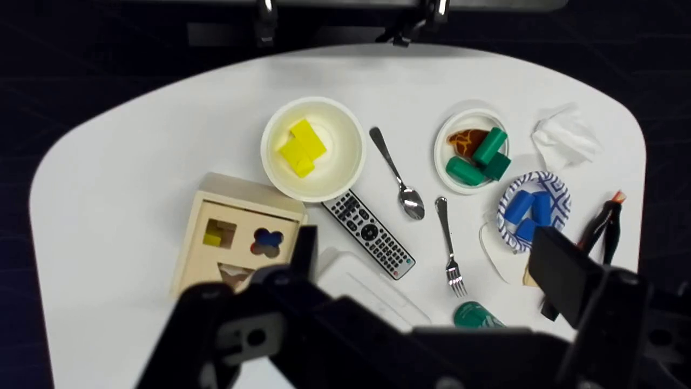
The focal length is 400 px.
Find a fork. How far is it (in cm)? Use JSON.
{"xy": [454, 277], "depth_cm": 72.9}
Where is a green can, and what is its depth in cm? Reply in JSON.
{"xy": [473, 316], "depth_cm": 71.5}
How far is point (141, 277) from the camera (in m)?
0.609
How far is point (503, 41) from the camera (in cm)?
145.0
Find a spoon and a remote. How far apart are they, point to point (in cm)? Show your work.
Spoon: pixel (408, 198), depth: about 67.1 cm
Remote: pixel (353, 215), depth: about 64.6 cm
Offset across the image: about 9.8 cm
Depth offset = 67.1 - 64.6 = 2.5 cm
Total distance = sqrt(offset across the image^2 + depth offset^2) = sqrt(9.8^2 + 2.5^2) = 10.1 cm
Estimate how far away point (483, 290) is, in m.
0.762
